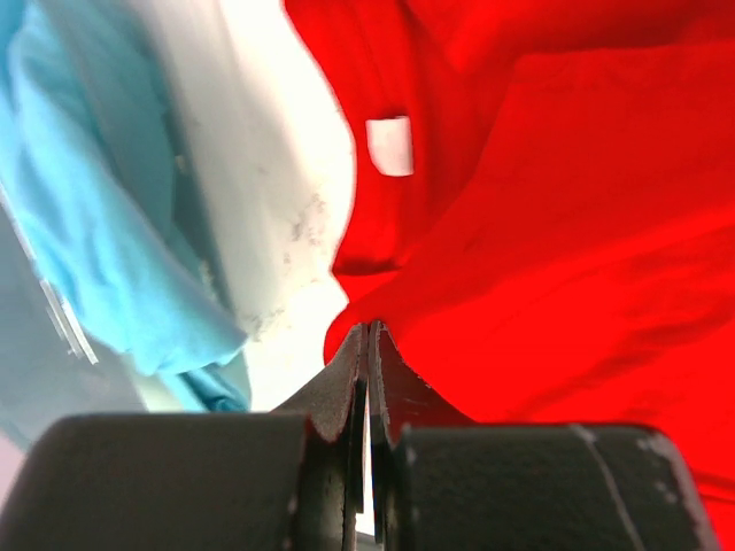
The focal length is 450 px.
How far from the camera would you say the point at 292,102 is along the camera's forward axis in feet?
0.74

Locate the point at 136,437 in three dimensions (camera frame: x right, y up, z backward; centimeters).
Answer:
(-1.8, -1.2, -3.3)

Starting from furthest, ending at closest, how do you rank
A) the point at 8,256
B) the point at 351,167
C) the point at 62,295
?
the point at 8,256 > the point at 351,167 > the point at 62,295

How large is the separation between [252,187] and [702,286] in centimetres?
23.0

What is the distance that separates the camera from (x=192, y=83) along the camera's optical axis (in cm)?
24.2

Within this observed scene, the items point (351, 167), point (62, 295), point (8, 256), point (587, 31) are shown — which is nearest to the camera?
point (587, 31)

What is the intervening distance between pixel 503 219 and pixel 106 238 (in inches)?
6.40

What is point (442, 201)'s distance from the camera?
213mm

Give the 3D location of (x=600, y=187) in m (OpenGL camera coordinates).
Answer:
(0.093, 0.037, -0.185)

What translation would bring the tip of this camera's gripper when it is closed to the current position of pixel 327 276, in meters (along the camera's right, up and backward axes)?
(-0.026, 0.019, -0.120)

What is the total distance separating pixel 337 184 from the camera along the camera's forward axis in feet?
0.78

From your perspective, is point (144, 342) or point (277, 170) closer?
point (144, 342)

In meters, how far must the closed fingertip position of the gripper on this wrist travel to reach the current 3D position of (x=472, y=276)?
0.07

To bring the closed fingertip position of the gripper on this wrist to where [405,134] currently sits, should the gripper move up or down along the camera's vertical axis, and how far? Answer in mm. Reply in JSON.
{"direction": "up", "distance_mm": 82}

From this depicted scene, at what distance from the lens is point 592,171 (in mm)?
184

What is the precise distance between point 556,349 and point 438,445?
21.6 centimetres

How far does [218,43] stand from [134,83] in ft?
0.15

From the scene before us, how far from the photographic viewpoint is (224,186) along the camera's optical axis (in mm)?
267

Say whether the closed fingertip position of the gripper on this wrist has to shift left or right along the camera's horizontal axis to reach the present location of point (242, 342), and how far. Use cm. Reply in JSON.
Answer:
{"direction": "left", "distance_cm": 5.7}

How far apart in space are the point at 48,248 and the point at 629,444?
21.0 centimetres

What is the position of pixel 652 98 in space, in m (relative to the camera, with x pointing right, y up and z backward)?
(0.105, 0.067, -0.167)

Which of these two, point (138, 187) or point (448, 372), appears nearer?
point (138, 187)

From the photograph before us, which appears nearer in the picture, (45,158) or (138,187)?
(45,158)

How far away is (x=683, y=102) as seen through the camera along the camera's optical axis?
6.46 inches

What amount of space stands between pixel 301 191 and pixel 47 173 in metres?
0.12

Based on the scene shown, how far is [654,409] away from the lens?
8.81 inches

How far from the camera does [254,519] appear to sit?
1.16 inches
